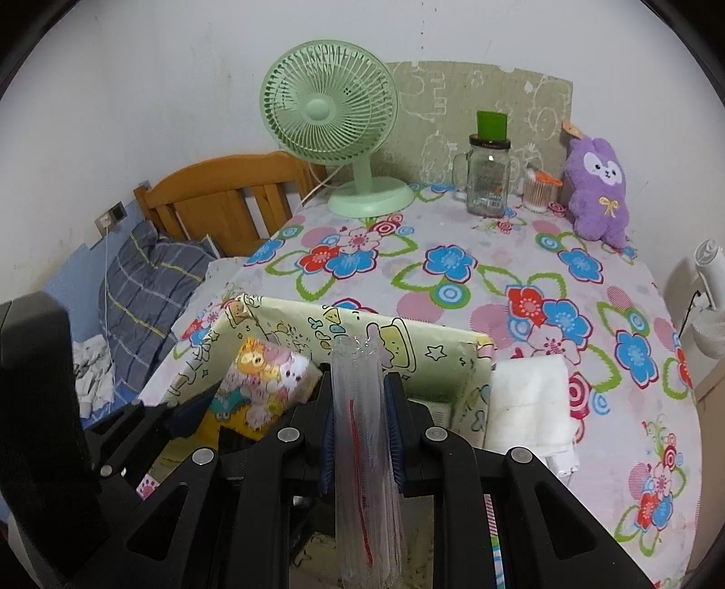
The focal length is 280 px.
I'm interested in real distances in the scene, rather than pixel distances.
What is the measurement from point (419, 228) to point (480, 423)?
369mm

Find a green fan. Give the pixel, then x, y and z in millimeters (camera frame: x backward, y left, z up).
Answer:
[331, 104], at (-309, 40, 285)

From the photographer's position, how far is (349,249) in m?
0.418

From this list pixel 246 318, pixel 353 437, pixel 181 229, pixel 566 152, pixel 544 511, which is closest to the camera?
pixel 544 511

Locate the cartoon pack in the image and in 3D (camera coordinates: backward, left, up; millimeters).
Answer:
(268, 385), at (-142, 50, -41)

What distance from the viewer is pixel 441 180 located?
556 millimetres

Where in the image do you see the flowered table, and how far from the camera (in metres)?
[453, 272], 0.348 metres

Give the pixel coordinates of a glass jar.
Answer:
(490, 181)

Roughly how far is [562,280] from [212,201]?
959mm

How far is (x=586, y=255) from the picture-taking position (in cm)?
33.7

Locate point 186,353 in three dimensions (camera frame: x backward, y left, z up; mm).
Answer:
(-313, 228, -57)

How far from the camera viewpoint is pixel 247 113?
0.552 m

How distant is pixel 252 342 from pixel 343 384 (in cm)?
8.3

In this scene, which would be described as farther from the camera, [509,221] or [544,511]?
[509,221]

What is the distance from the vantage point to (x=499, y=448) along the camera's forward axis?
0.572ft

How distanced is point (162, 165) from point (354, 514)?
46.87 inches

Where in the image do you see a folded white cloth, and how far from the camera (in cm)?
[530, 403], 18.2 cm

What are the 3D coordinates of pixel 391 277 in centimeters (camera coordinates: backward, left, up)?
(-35.7, -4.0, 4.2)

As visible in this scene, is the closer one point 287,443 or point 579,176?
point 287,443

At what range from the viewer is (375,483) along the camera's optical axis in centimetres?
8.1

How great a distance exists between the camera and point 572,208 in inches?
14.67

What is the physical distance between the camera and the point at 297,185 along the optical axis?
0.639m

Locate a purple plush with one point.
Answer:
[598, 190]
